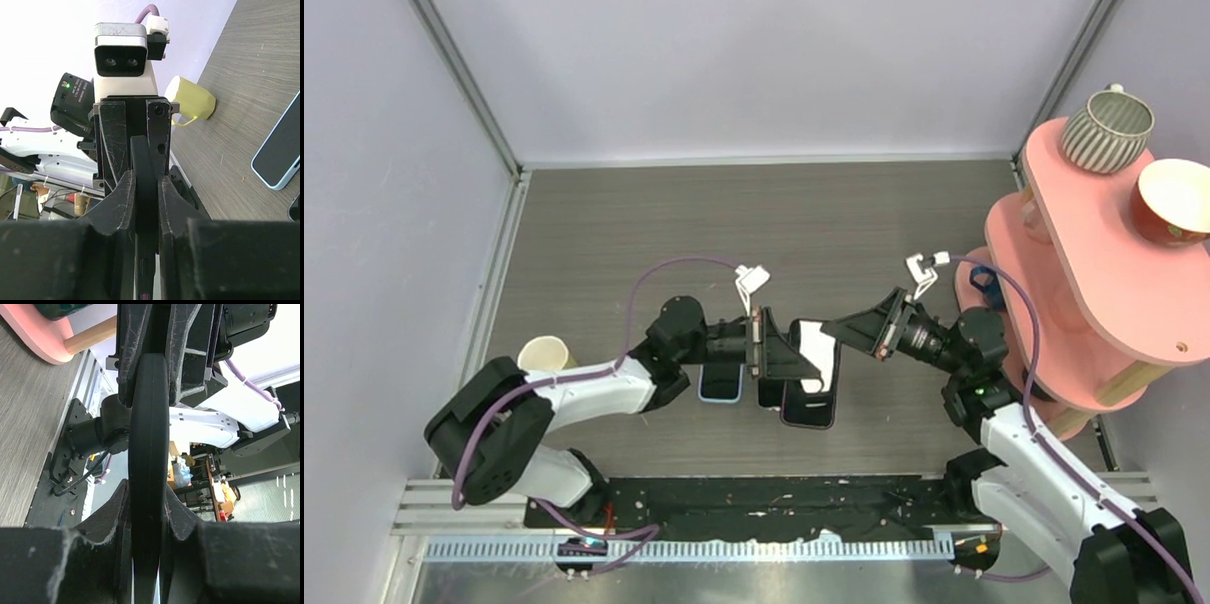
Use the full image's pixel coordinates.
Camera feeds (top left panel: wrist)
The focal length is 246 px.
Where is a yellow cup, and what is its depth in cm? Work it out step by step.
Pixel: (192, 100)
Edge pixels: (164, 94), (209, 117)
Apparent span = sqrt((209 - 164)^2 + (117 - 94)^2) = 51 px
Real span ≈ 12.2 cm
Depth = focal length * real span / apparent span = 246 * 12.2 / 51 = 58.8 cm
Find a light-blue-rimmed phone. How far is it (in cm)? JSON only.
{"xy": [299, 134], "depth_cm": 32.9}
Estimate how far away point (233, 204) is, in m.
0.423
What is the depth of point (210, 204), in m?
0.488
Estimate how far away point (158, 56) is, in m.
0.213
